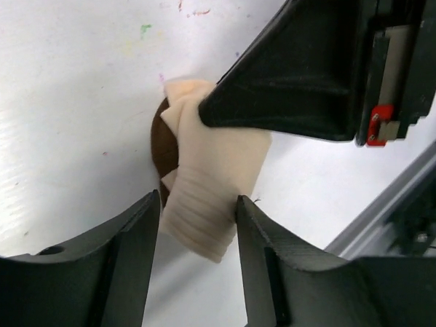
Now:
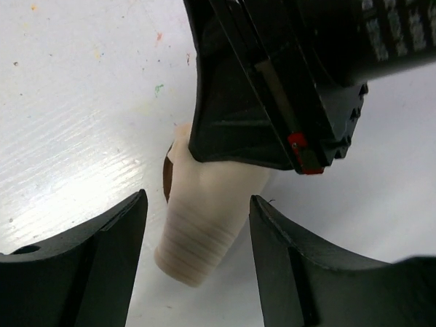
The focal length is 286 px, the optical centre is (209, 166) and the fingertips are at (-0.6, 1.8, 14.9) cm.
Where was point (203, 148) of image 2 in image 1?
[222, 111]
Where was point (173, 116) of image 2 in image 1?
[160, 65]
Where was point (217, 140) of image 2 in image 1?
[245, 105]
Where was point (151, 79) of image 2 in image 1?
[136, 14]
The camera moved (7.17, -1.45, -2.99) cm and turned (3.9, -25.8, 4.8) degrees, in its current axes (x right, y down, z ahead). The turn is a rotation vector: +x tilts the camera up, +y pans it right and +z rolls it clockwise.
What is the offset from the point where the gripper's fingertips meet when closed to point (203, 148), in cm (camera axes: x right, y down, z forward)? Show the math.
Same point in image 1: (222, 111)
Lens distortion: small
Corrected for the turn = (222, 111) rotated by (-3.9, 25.8, -4.8) degrees = (358, 119)
Disparity in x = 358 - 203 = 155 px
Pixels from centre = 358 - 209 = 149 px
Depth = (focal length × move right - pixels from centre × move ahead) / disparity = (286 × 7.17 - 149 × (-2.99)) / 155 = (2050.62 - (-445.51)) / 155 = 2496.13 / 155 = 16.1 cm
Right of the camera = (x - centre x) × depth / focal length = (203 - 209) × 16.1 / 286 = -0.3 cm
Down from the camera = (y - centre y) × depth / focal length = (148 - 166) × 16.1 / 286 = -1.0 cm
Offset = (right, down, depth) - fingertips = (-0.3, -1.0, 16.1) - (-0.6, 1.8, 14.9) = (0.3, -2.8, 1.2) cm
Between the fingers? no
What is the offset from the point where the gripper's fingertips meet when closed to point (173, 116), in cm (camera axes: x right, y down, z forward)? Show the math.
Same point in image 1: (160, 65)
Lens distortion: small
Corrected for the turn = (160, 65) rotated by (-3.9, 25.8, -4.8) degrees = (283, 84)
Disparity in x = 283 - 173 = 110 px
Pixels from centre = 283 - 209 = 74 px
Depth = (focal length × move right - pixels from centre × move ahead) / disparity = (286 × 7.17 - 74 × (-2.99)) / 110 = (2050.62 - (-221.26)) / 110 = 2271.88 / 110 = 20.7 cm
Right of the camera = (x - centre x) × depth / focal length = (173 - 209) × 20.7 / 286 = -2.6 cm
Down from the camera = (y - centre y) × depth / focal length = (116 - 166) × 20.7 / 286 = -3.6 cm
Offset = (right, down, depth) - fingertips = (-2.6, -3.6, 20.7) - (-0.6, 1.8, 14.9) = (-2.0, -5.4, 5.8) cm
Between the fingers? no
